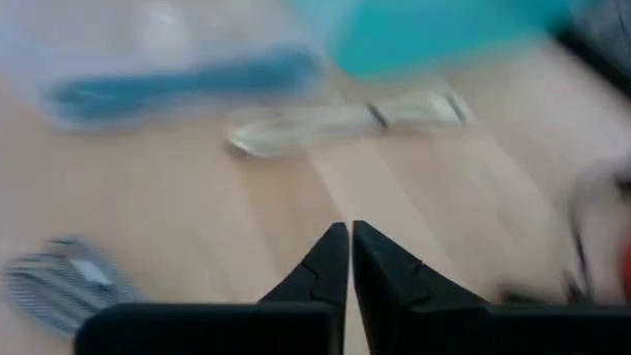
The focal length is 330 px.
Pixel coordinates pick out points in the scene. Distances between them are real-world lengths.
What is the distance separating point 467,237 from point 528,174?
7.8cm

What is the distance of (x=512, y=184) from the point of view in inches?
8.95

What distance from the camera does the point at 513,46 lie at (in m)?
0.319

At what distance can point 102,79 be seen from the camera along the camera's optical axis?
0.192 meters

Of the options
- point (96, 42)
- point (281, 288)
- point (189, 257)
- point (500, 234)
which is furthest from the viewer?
point (96, 42)

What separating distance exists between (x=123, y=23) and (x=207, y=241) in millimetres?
202

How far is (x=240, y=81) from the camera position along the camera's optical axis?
0.225 meters

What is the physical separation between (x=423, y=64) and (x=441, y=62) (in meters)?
0.022

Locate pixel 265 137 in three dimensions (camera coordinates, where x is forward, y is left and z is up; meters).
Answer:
(0.219, 0.033, 0.026)

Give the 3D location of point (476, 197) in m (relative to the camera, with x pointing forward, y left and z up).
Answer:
(0.217, -0.106, -0.013)

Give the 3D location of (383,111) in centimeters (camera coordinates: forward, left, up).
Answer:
(24.7, -5.0, 4.9)

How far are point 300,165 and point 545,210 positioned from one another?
0.165m

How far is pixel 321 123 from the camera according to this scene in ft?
0.763

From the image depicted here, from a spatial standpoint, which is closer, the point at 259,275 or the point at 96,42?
the point at 259,275

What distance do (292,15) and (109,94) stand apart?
17.1cm

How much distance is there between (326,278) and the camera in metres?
0.066

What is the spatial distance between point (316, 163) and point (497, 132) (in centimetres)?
14.5

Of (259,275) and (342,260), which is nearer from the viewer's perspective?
(342,260)

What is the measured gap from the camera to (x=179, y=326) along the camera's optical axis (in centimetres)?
3.5

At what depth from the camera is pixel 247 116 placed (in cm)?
22.8

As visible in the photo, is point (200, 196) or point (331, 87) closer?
point (200, 196)

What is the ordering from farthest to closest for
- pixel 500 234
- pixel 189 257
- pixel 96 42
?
1. pixel 96 42
2. pixel 500 234
3. pixel 189 257

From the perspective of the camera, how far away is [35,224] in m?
0.170
